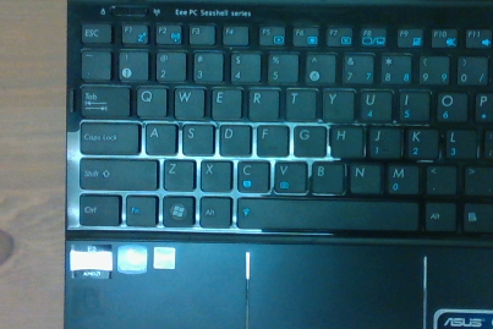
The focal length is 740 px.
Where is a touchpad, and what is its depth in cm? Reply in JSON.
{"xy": [337, 313], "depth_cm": 33.4}
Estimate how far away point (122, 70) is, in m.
0.344
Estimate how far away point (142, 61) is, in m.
0.344
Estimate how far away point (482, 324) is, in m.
0.332
